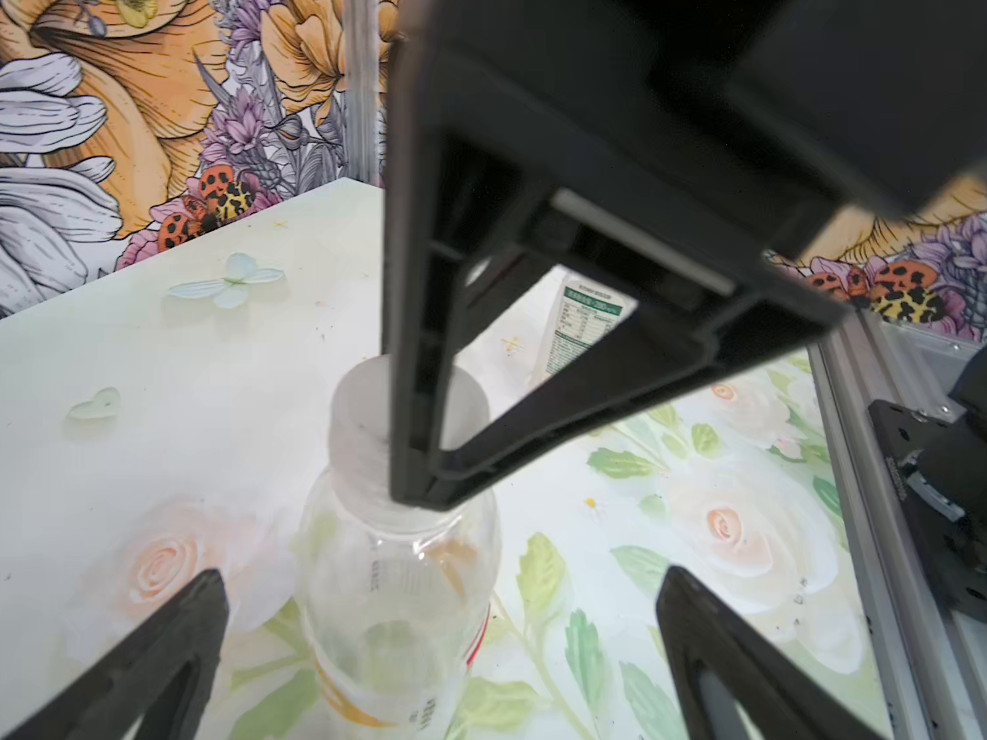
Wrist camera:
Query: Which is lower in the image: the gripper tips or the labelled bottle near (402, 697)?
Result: the labelled bottle near (402, 697)
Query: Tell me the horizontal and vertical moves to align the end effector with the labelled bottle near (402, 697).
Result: left 1.4 cm; down 6.1 cm
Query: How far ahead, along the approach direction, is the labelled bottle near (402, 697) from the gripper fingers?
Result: 1.1 cm
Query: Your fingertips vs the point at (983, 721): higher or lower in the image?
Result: higher
